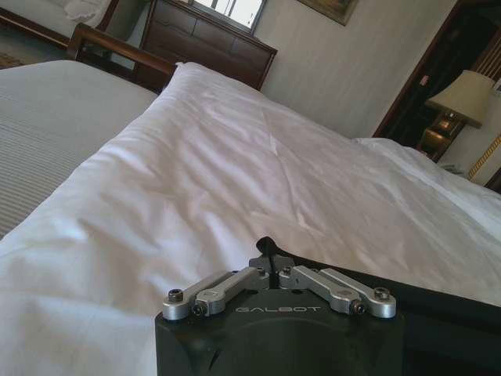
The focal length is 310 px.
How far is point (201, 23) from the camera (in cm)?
268.7
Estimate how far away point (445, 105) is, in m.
2.277
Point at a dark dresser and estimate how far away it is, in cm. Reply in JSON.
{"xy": [182, 33], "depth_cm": 270.9}
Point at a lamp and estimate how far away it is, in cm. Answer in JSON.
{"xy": [465, 97], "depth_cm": 221.5}
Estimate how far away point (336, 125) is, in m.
3.689
